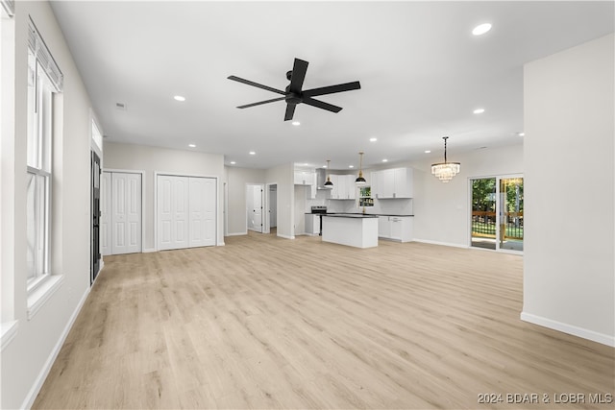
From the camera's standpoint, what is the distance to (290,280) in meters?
4.24

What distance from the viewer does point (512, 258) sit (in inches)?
237

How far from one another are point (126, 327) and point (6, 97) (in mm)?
2189

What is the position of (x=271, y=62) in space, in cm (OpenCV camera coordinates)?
(-39, -153, 284)

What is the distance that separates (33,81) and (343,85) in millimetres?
2529

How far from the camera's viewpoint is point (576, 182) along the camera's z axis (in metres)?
2.48

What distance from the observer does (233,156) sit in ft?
26.6

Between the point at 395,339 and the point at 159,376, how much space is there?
192 centimetres

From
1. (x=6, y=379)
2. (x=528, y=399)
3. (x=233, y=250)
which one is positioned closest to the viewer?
(x=6, y=379)

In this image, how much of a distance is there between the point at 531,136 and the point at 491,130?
3.02 m

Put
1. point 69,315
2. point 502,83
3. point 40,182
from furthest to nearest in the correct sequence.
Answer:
point 502,83, point 69,315, point 40,182

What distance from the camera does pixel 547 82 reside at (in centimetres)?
269

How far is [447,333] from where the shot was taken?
2.50 meters

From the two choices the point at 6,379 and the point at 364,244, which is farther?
the point at 364,244

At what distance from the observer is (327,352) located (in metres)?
2.16

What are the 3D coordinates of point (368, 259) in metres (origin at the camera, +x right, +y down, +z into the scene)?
(1.36, 1.22, 5.86)

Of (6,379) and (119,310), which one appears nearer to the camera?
(6,379)

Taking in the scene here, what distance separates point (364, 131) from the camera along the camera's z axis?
17.9ft

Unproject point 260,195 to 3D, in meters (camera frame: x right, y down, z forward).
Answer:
(-2.08, -0.43, 11.74)

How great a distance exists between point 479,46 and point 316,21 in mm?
1627

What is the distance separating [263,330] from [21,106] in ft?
7.92

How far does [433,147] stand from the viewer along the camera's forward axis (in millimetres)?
6977

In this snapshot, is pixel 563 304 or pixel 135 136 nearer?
pixel 563 304
